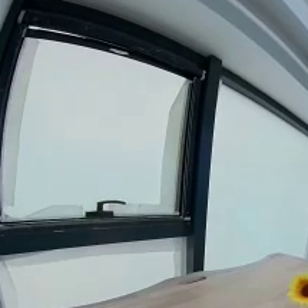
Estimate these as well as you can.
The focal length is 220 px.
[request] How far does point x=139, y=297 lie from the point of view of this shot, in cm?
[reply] 59.0 centimetres
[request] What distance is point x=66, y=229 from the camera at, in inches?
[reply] 33.3 inches
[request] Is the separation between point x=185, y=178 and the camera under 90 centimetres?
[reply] No
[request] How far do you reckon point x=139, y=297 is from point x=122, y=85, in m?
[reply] 0.870 metres
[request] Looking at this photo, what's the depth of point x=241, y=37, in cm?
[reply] 96.0 centimetres
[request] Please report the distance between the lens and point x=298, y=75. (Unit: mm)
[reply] 1149 millimetres
